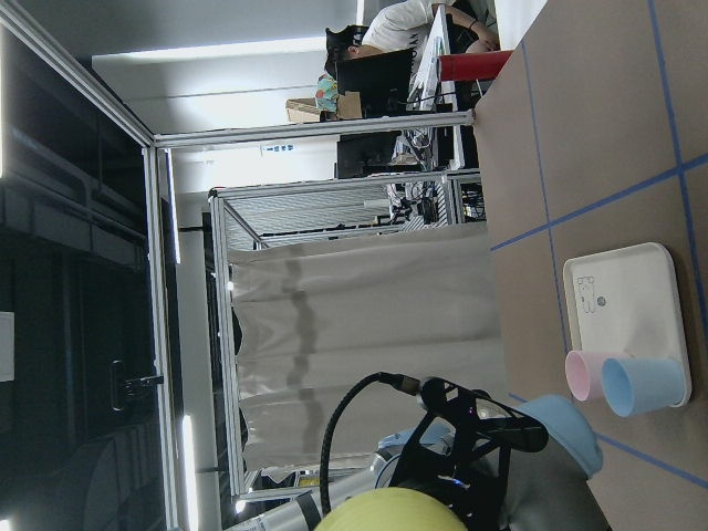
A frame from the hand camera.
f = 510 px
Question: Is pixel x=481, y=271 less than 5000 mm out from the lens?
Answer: Yes

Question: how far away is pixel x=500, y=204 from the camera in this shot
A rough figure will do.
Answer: 131 cm

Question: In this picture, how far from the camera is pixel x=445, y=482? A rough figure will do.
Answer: 41 cm

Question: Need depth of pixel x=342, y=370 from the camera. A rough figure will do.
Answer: 198 cm

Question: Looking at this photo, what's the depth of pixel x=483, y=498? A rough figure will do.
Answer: 41 cm

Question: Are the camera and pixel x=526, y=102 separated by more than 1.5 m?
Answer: No

